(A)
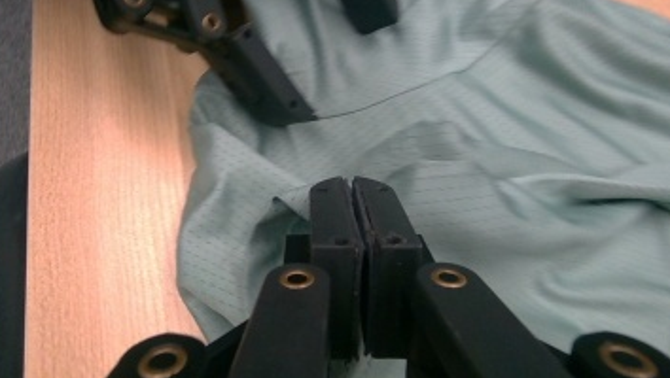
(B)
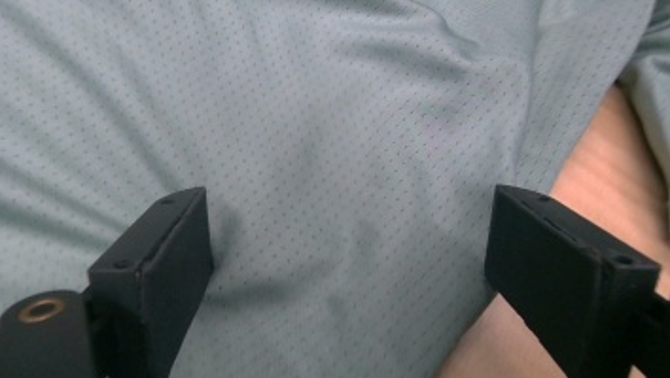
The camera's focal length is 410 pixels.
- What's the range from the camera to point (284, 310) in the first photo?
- about 6.2 cm
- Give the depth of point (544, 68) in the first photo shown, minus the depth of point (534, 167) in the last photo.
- 3.7 cm
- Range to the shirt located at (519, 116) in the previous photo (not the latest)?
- about 18.2 cm
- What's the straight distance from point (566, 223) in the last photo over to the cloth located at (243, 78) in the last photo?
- about 12.4 cm
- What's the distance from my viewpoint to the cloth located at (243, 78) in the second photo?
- about 16.2 cm
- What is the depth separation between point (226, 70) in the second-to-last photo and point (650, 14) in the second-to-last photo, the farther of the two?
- about 7.6 cm
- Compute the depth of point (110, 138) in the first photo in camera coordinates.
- about 15.1 cm
